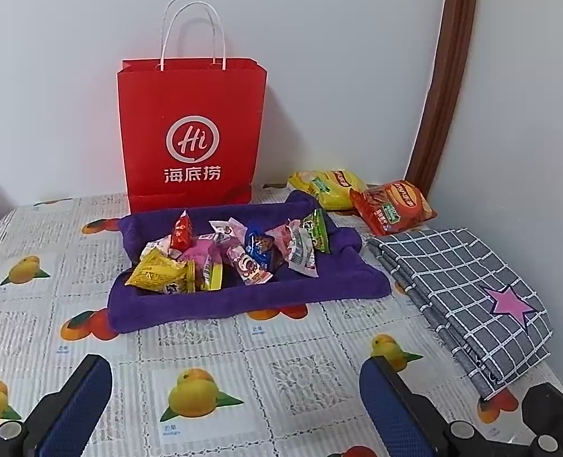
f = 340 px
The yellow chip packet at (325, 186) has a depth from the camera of 0.679 meters.
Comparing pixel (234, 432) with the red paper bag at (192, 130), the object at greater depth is the red paper bag at (192, 130).
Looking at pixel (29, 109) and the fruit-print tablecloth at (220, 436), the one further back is pixel (29, 109).
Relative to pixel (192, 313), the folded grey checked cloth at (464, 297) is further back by 0.083 meters.
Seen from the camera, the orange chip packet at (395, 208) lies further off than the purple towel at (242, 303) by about 0.238 meters.
